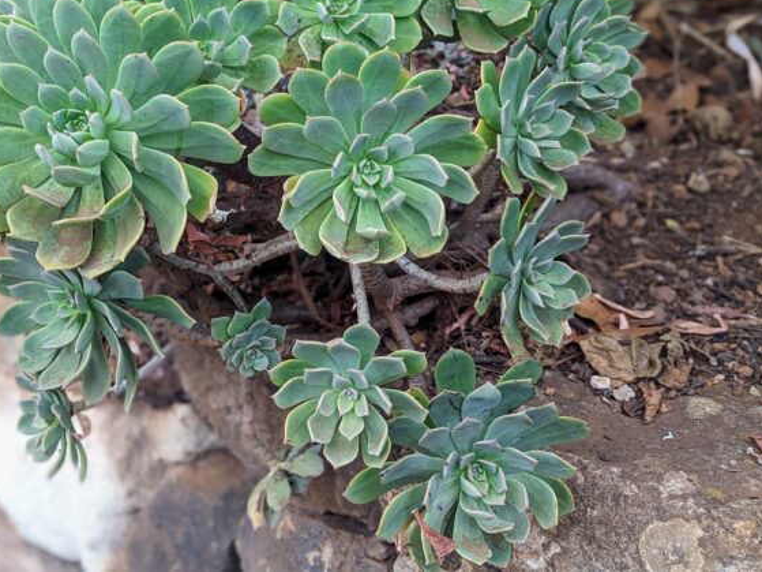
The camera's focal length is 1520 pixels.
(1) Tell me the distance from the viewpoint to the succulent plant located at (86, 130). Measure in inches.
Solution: Around 33.2 in
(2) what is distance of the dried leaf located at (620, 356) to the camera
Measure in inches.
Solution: Around 39.9 in
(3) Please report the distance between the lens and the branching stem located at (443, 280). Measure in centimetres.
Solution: Around 92.5 cm
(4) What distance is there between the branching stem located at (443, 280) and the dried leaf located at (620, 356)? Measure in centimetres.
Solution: Around 16.6 cm
